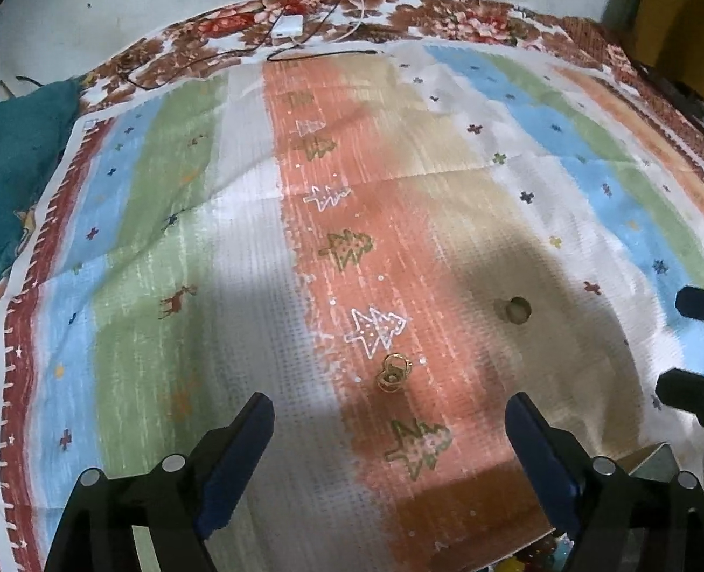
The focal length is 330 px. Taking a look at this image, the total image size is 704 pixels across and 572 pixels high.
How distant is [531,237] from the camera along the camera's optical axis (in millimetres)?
263

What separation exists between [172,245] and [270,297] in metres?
0.108

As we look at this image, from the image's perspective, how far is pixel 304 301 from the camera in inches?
9.08

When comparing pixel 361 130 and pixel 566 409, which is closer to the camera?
pixel 566 409

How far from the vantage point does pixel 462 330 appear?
21.7 centimetres

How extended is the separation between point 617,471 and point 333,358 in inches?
6.82

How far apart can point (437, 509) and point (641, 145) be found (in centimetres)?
68.0

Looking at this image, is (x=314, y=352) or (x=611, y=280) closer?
(x=314, y=352)

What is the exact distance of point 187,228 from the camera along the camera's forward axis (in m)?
0.260

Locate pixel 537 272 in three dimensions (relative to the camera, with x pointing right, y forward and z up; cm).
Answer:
(15.2, 24.2, 1.4)

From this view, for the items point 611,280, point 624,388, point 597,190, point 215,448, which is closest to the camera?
point 215,448

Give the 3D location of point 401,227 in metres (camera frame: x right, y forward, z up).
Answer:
(0.039, 0.266, 0.048)

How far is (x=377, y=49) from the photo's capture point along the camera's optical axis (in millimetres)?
514

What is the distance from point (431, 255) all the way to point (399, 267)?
2.8cm

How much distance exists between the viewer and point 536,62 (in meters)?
0.559

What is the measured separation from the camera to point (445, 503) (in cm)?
15.7

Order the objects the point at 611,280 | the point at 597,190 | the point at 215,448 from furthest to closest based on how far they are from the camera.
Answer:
1. the point at 597,190
2. the point at 611,280
3. the point at 215,448

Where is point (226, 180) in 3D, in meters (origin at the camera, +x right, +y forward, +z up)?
(-0.125, 0.300, 0.104)

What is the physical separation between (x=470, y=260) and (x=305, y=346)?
0.463ft

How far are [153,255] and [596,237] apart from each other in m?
0.410

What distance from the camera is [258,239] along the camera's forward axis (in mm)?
264

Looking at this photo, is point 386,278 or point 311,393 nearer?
point 311,393

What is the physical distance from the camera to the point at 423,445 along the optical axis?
176 millimetres
